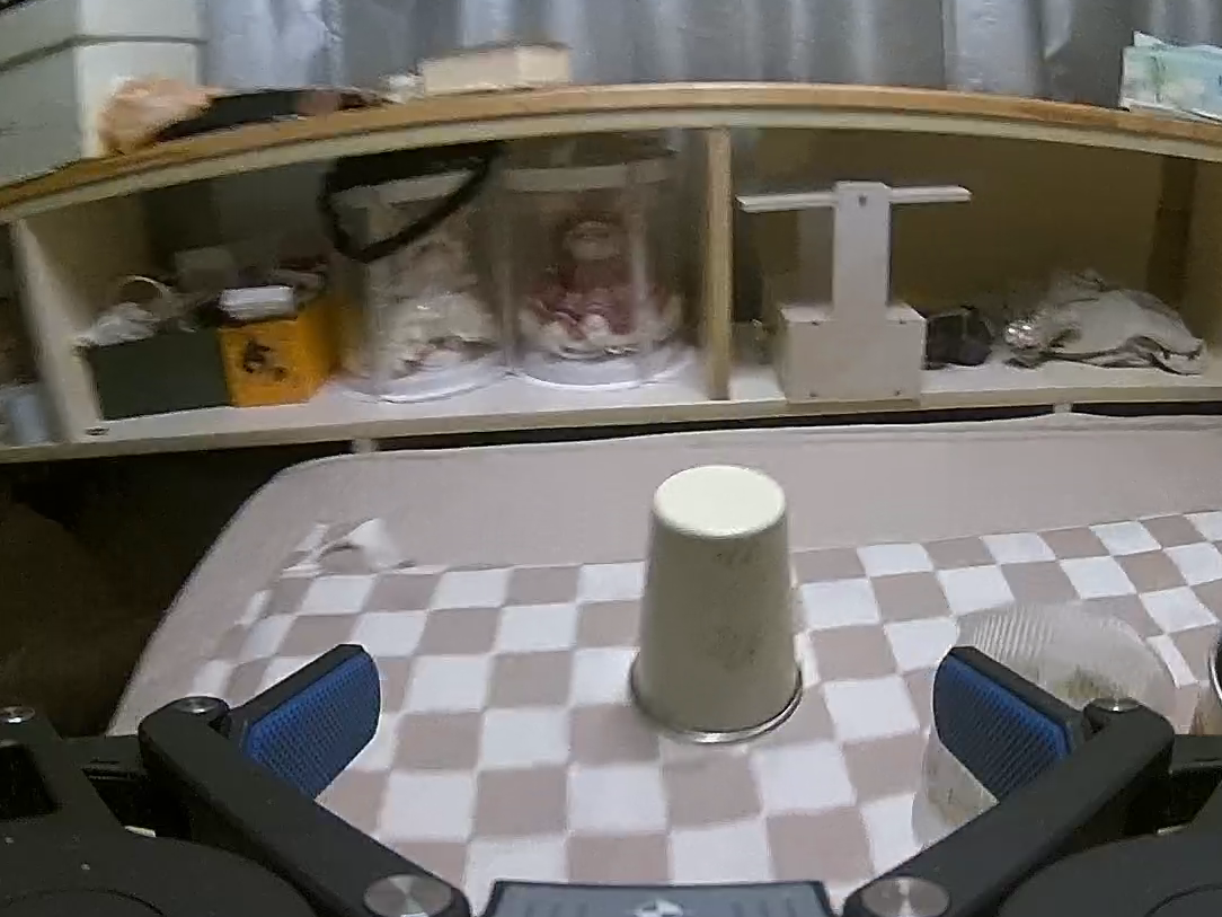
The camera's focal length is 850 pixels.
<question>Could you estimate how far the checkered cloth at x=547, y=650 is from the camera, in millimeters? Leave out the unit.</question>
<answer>420</answer>
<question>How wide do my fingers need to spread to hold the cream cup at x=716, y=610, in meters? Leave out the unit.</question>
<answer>0.065</answer>
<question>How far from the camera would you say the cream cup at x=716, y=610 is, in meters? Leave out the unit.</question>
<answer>0.342</answer>
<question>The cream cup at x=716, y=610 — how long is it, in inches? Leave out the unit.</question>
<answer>4.9</answer>
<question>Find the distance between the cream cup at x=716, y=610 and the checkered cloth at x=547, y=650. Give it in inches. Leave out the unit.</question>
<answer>4.6</answer>
